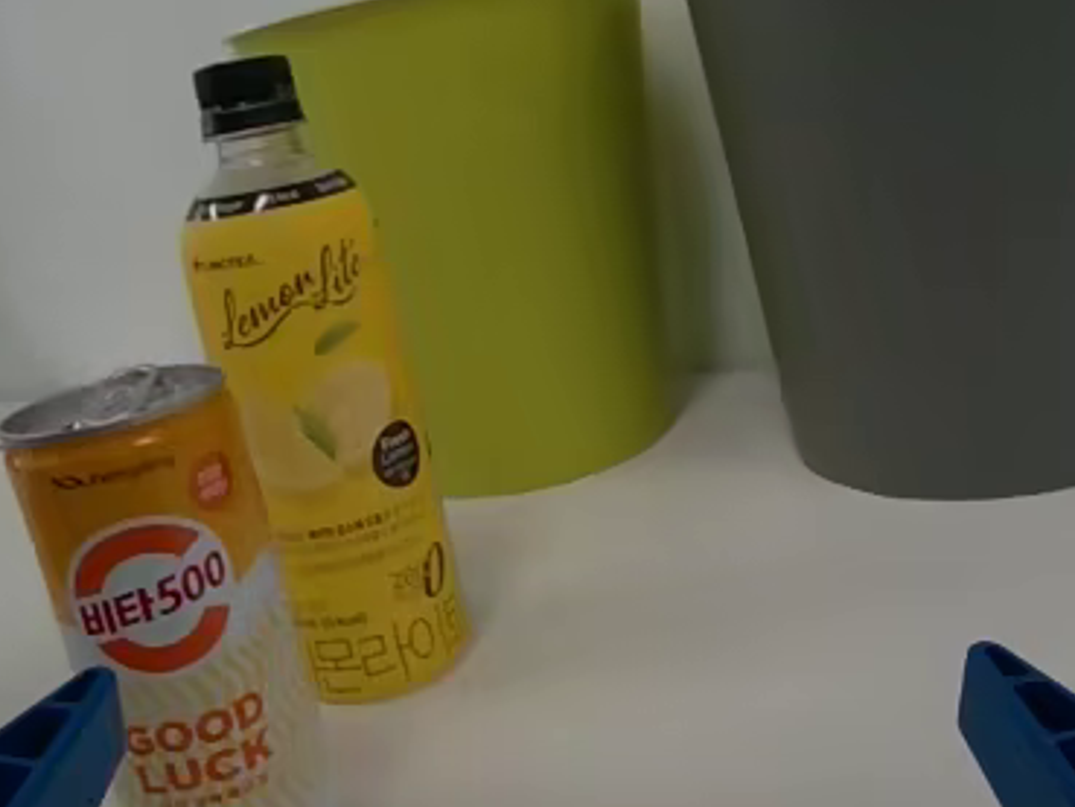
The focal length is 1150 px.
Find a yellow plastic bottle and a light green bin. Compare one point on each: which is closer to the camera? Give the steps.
Yellow plastic bottle: pixel (319, 397), depth ≈ 34.5 cm
Light green bin: pixel (502, 225), depth ≈ 49.2 cm
Comparison: 34.5 < 49.2
Answer: yellow plastic bottle
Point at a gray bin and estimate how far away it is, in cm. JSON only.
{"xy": [968, 182], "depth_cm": 39.5}
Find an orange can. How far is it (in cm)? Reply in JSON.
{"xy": [190, 662], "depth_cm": 25.4}
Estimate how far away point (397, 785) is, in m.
0.33
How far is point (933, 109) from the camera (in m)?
0.39
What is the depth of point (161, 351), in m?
0.86
